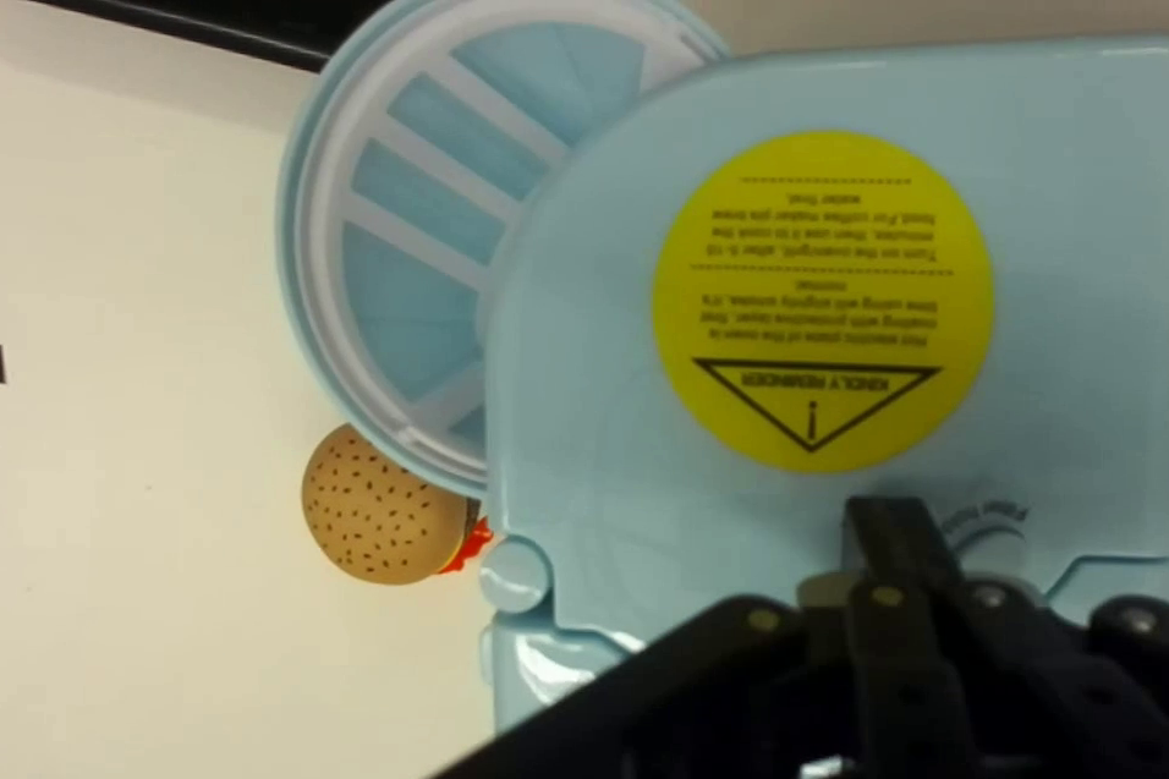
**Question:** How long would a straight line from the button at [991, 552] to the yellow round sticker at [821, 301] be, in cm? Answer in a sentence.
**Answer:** The button at [991, 552] and the yellow round sticker at [821, 301] sit about 5.9 cm from each other.

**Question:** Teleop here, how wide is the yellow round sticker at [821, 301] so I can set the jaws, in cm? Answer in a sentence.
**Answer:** The yellow round sticker at [821, 301] is approximately 6.5 cm in width.

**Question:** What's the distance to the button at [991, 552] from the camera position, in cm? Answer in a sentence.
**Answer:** Measured from the camera, the button at [991, 552] is 17.3 cm away.

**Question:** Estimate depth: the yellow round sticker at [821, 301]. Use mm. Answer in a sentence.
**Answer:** Along the camera's viewing axis, the yellow round sticker at [821, 301] is 173 mm out.

